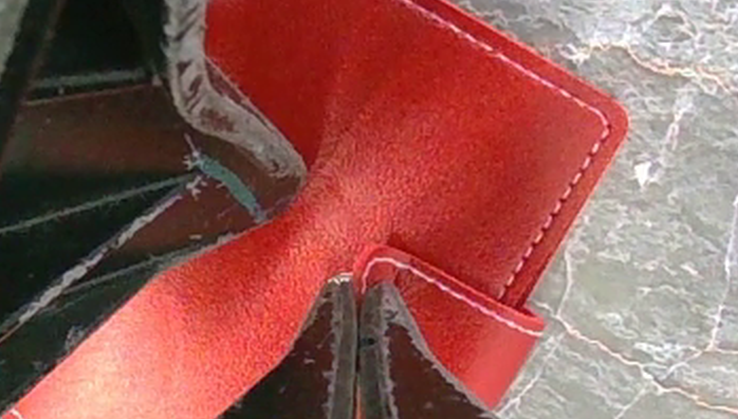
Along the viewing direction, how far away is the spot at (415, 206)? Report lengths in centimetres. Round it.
15 cm

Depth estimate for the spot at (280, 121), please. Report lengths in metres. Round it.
0.15 m

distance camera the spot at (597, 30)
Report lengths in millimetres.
166 mm

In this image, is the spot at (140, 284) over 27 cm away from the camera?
no

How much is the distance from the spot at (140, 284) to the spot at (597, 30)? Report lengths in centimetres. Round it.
9 cm

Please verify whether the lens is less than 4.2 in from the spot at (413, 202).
no

